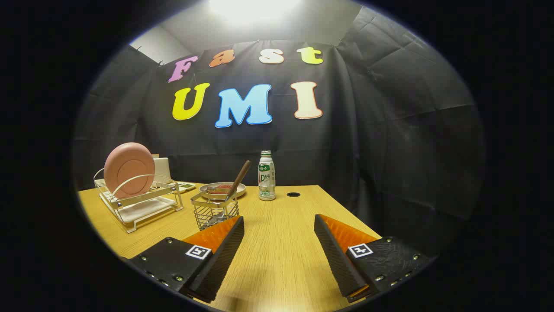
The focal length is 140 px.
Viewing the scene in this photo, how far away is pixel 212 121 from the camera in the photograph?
0.749 metres

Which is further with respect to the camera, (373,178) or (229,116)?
(229,116)

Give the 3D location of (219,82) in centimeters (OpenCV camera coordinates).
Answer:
(-41.7, -60.8, 73.8)

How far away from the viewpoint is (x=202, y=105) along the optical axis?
29.10 inches

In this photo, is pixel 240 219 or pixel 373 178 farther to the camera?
pixel 373 178

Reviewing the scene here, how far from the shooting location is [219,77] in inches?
28.97

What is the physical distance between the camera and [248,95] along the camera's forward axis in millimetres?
753

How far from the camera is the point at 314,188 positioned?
672 mm

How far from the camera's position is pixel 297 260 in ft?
0.575

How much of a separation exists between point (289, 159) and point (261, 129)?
0.822ft

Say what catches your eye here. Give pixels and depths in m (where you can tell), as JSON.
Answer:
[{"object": "small bottle", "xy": [266, 175], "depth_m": 0.506}, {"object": "small wire basket", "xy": [215, 211]}, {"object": "shallow dish", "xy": [222, 189]}, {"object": "wooden bench", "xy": [277, 260], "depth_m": 0.176}, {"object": "spoon", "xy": [238, 180], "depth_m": 0.316}, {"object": "dish rack", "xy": [140, 204]}]

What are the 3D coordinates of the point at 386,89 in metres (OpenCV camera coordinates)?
(0.516, -0.412, 0.465)

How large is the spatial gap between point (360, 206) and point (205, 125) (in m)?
1.071

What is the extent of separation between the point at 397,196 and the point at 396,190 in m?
0.035

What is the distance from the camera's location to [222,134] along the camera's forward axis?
2.481 ft

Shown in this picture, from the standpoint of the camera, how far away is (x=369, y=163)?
2.206ft

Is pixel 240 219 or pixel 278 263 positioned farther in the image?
pixel 278 263

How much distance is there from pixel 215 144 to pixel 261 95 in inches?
17.04
